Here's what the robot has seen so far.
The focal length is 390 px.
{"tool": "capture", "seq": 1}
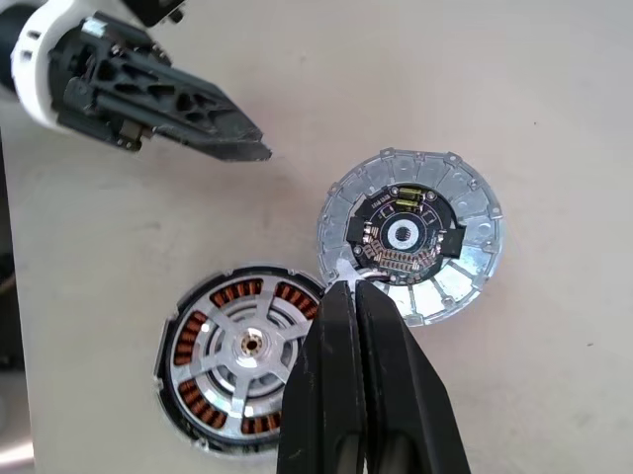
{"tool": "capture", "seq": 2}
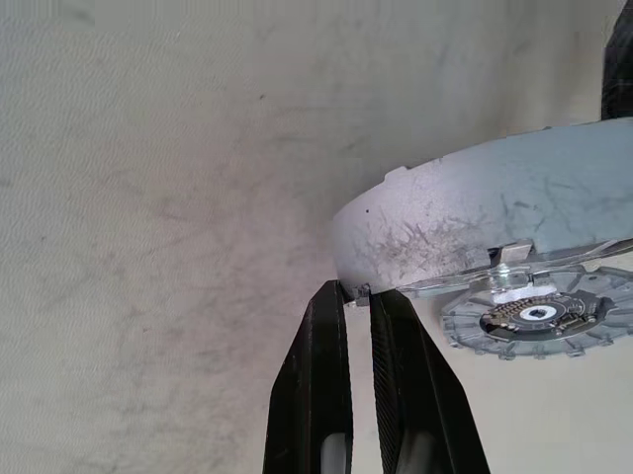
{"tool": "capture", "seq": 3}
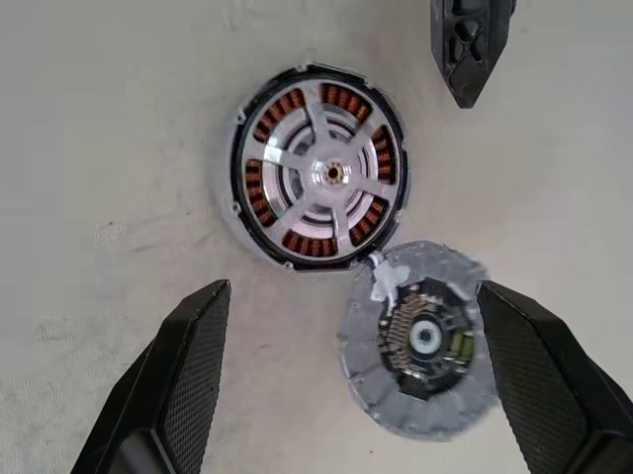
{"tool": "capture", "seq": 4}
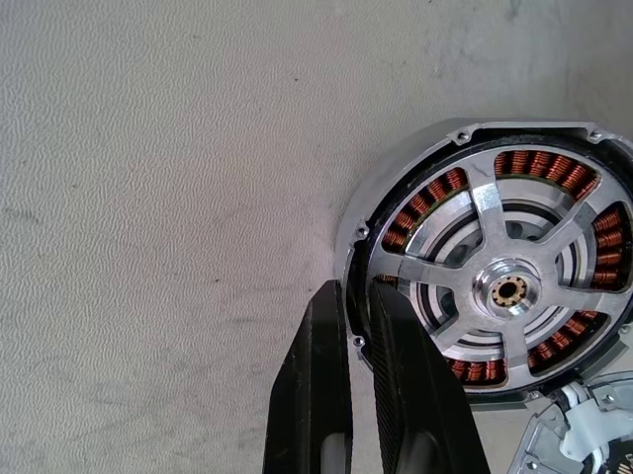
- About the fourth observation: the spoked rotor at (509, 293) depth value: 11 cm
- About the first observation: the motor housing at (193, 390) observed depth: 18 cm
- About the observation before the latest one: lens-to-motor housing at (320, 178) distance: 18 cm
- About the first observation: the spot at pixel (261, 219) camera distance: 26 cm
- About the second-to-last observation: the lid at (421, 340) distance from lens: 15 cm
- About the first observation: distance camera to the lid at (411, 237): 19 cm
